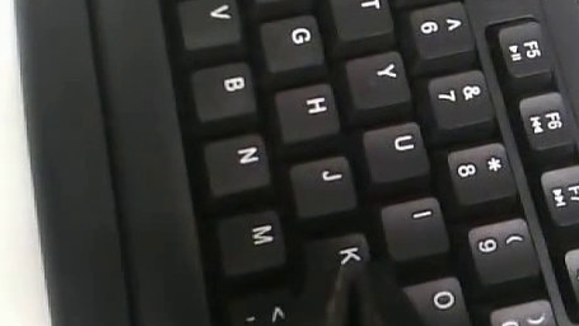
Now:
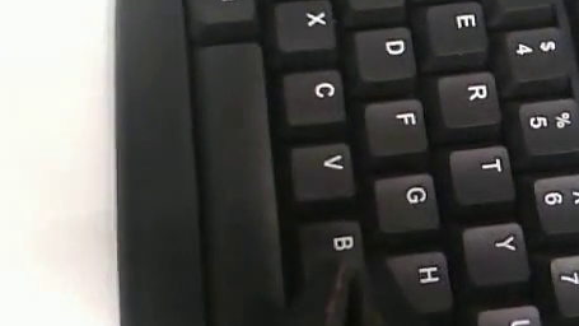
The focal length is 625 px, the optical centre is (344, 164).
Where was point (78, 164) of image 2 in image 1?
out of view
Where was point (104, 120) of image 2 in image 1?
[5, 2]
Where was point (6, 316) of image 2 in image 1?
out of view
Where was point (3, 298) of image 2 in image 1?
out of view
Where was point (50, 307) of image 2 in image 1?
out of view
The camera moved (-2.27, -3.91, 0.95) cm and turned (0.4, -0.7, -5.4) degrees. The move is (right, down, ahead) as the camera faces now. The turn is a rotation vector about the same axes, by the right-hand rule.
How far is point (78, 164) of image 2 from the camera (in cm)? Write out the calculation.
Match in image 1: out of view, so can't triangulate
Depth ~ 16.0 cm
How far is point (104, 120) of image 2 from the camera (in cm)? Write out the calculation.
Match in image 1: (5, 2)
Lens distortion: small
With the camera's turn undone = (5, 2) rotated by (-0.4, 0.7, 5.4) degrees = (32, -23)
Shift in y = -23 - 120 = -143 px
Pixels from centre = -23 - 164 = -187 px
Depth = (focal length * move down - pixels from centre * move ahead) / shift = (625 * (-3.91) - (-187) * 0.95) / (-143) = (-2443.75 - (-177.65)) / (-143) = -2266.1 / (-143) = 15.8 cm
